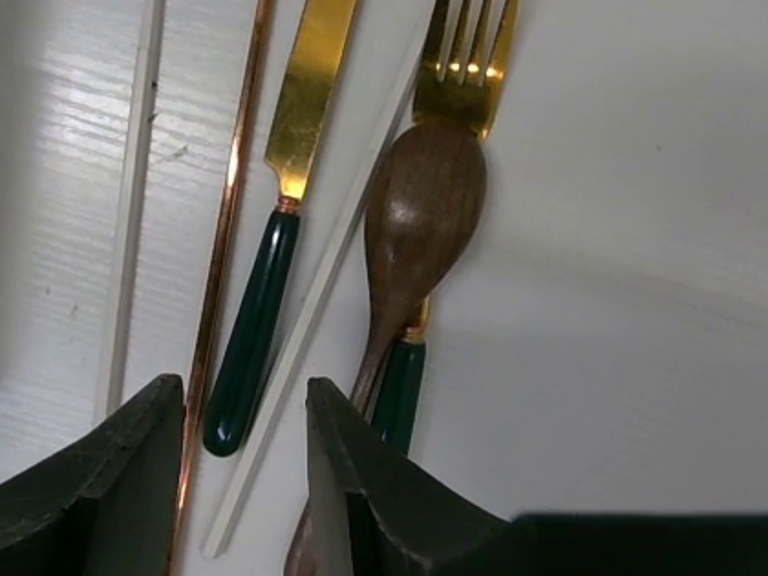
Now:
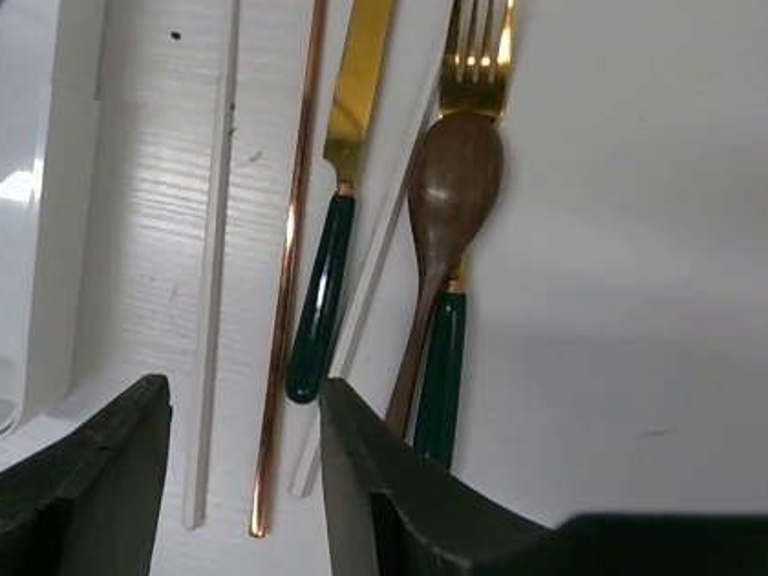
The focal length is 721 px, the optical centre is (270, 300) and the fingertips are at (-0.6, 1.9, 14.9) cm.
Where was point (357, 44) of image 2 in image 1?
[317, 20]
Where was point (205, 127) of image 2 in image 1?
[119, 108]
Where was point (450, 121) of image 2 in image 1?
[425, 133]
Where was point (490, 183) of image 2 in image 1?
[468, 216]
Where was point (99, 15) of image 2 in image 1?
out of view
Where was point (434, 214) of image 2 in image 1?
[396, 246]
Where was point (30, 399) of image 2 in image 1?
out of view
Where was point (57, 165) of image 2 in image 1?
out of view
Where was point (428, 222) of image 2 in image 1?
[388, 254]
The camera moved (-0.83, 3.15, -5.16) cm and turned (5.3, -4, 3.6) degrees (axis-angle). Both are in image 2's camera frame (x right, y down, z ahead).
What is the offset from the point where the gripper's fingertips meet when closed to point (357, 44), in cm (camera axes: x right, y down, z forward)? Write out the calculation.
Match in image 1: (317, 20)
Lens distortion: small
With the camera's turn undone = (317, 20) rotated by (-5.3, 4, -3.6) degrees = (350, 89)
Parallax in y = 89 - 44 = 45 px
Pixels from centre = 89 - 300 = -211 px
Depth = (focal length × move down - pixels from centre × move ahead) / parallax = (721 × 3.15 - (-211) × (-5.16)) / 45 = (2271.15 - 1088.76) / 45 = 1182.39 / 45 = 26.3 cm
Right of the camera = (x - centre x) × depth / focal length = (357 - 270) × 26.3 / 721 = 3.2 cm
Down from the camera = (y - centre y) × depth / focal length = (44 - 300) × 26.3 / 721 = -9.3 cm
Offset = (right, down, depth) - fingertips = (3.2, -9.3, 26.3) - (-0.6, 1.9, 14.9) = (3.8, -11.2, 11.4) cm
Between the fingers? no
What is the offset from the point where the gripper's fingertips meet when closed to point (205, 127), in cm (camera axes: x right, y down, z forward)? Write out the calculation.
Match in image 1: (119, 108)
Lens distortion: small
With the camera's turn undone = (119, 108) rotated by (-5.3, 4, -3.6) degrees = (164, 188)
Parallax in y = 188 - 127 = 61 px
Pixels from centre = 188 - 300 = -112 px
Depth = (focal length × move down - pixels from centre × move ahead) / parallax = (721 × 3.15 - (-112) × (-5.16)) / 61 = (2271.15 - 577.92) / 61 = 1693.23 / 61 = 27.8 cm
Right of the camera = (x - centre x) × depth / focal length = (205 - 270) × 27.8 / 721 = -2.5 cm
Down from the camera = (y - centre y) × depth / focal length = (127 - 300) × 27.8 / 721 = -6.7 cm
Offset = (right, down, depth) - fingertips = (-2.5, -6.7, 27.8) - (-0.6, 1.9, 14.9) = (-1.9, -8.6, 12.9) cm
Between the fingers? no
